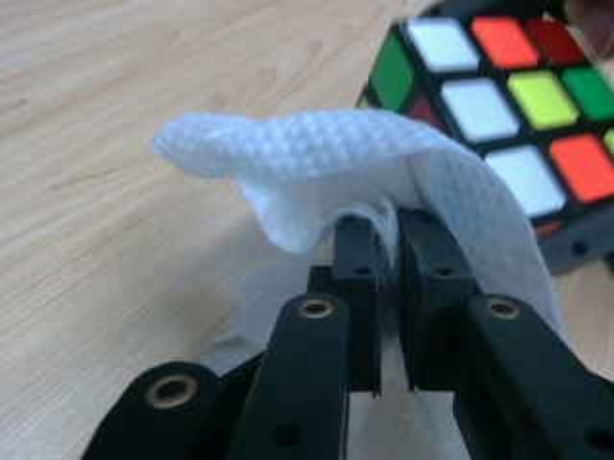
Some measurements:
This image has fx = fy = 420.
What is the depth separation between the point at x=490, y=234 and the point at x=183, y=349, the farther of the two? 84mm
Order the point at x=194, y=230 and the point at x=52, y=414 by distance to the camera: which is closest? The point at x=52, y=414
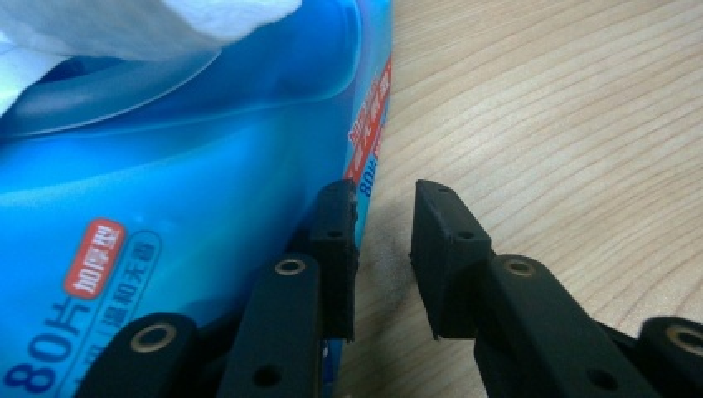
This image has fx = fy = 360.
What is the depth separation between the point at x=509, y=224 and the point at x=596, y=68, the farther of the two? 29mm
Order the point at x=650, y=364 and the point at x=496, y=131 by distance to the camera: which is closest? The point at x=650, y=364
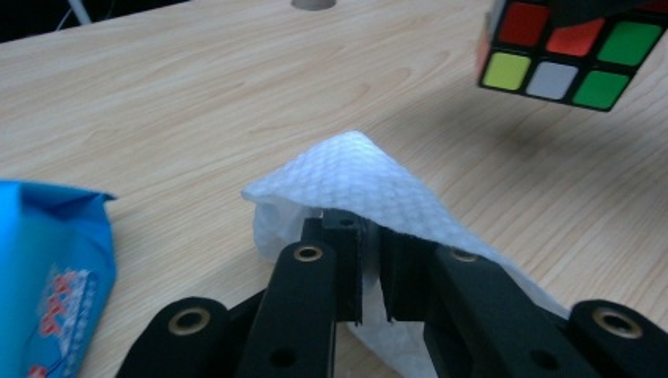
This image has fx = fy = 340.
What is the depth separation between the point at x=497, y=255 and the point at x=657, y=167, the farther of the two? 126mm
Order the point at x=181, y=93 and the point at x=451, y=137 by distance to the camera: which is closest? The point at x=451, y=137
